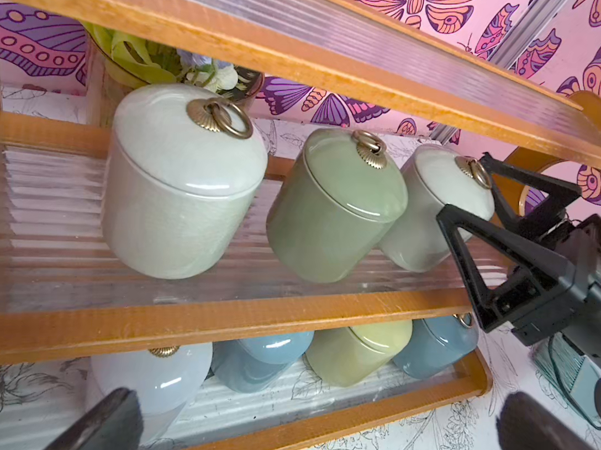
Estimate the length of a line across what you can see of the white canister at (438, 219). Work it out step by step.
Actual size ≈ 9.2 cm
Edges: (423, 271), (458, 155)
Apparent size = √((458 − 423)² + (271 − 155)²) = 121 px
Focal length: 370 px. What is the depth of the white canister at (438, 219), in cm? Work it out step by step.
Depth = focal length × actual size ÷ apparent size = 370 × 9.2 ÷ 121 = 28.1 cm
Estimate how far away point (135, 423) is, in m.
0.089
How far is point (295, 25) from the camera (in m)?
0.172
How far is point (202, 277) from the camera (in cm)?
22.4
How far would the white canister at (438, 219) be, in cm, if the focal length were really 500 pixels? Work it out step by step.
Depth = focal length × actual size ÷ apparent size = 500 × 9.2 ÷ 121 = 38.0 cm
